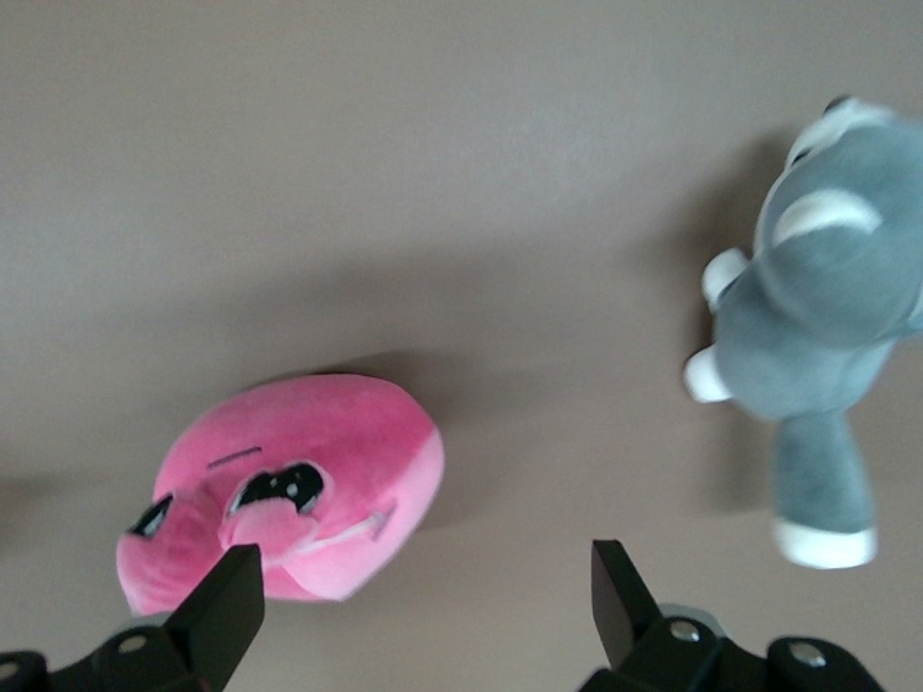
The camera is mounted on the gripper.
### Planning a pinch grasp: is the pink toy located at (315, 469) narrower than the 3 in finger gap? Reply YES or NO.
NO

